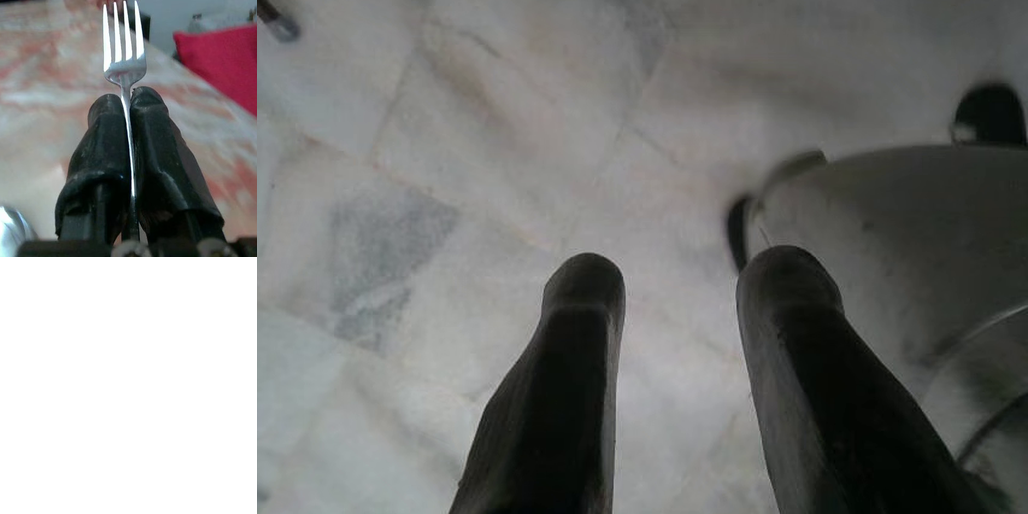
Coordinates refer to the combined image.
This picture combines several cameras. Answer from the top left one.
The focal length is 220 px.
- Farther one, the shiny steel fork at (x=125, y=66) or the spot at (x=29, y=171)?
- the spot at (x=29, y=171)
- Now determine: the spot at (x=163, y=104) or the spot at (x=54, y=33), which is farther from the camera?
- the spot at (x=54, y=33)
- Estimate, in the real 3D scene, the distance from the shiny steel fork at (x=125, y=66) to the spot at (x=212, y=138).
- approx. 13.1 cm
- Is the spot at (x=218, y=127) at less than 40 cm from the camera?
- yes
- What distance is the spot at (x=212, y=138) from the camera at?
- approx. 20.5 cm
